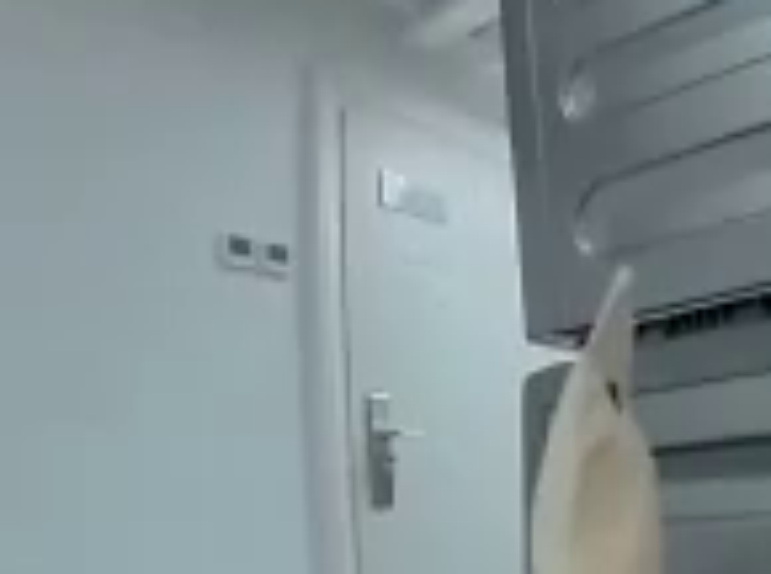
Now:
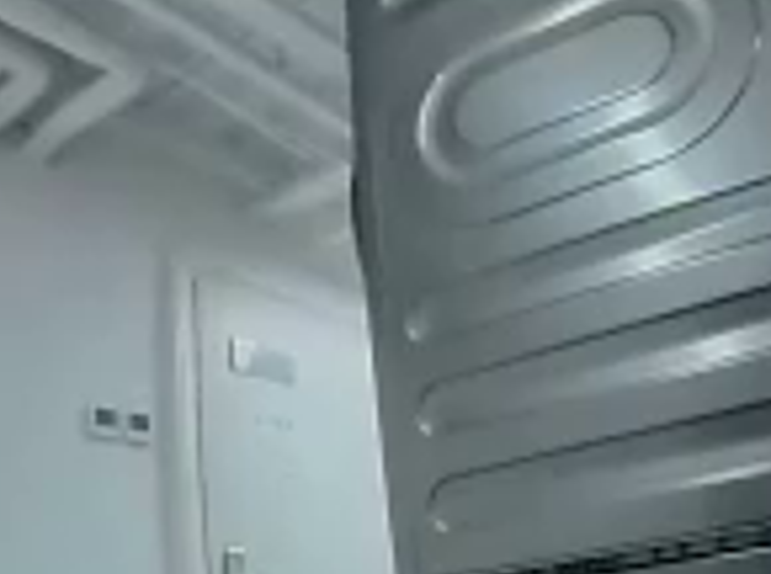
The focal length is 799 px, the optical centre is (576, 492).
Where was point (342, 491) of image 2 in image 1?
[497, 340]
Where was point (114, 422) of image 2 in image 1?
[248, 251]
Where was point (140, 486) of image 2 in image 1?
[277, 321]
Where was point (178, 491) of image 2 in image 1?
[318, 330]
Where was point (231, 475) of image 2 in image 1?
[377, 315]
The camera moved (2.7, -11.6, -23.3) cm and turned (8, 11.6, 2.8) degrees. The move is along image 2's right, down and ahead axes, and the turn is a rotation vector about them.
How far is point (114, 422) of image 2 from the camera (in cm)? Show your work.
Same point in image 1: (248, 251)
Lens distortion: too large to triangulate
Depth ≈ 205.7 cm
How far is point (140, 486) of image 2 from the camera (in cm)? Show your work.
Same point in image 1: (277, 321)
Lens distortion: too large to triangulate
Depth ≈ 210.5 cm
